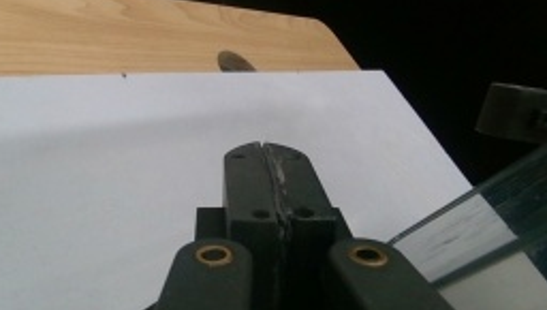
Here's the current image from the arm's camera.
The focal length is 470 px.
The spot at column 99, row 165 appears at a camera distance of 21.9 cm.
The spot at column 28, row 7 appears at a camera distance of 28.2 cm.
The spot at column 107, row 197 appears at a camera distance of 21.2 cm.
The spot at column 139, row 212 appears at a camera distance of 21.9 cm.
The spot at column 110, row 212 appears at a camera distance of 20.7 cm.
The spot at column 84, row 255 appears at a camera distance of 18.6 cm.
